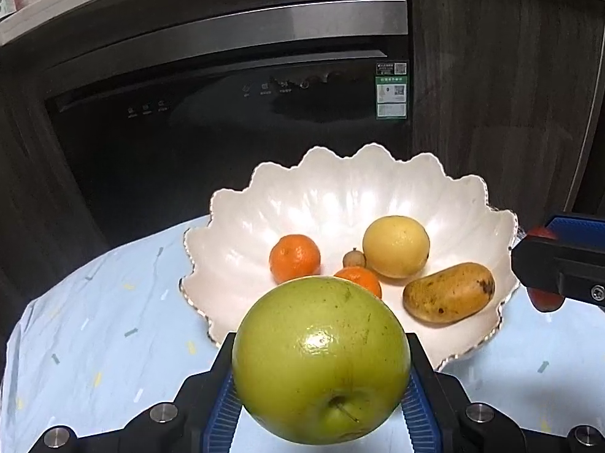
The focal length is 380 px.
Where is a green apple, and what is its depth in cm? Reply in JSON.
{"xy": [323, 360], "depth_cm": 8.1}
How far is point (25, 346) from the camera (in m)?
0.303
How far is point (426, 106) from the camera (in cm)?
49.7
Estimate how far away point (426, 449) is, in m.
0.077
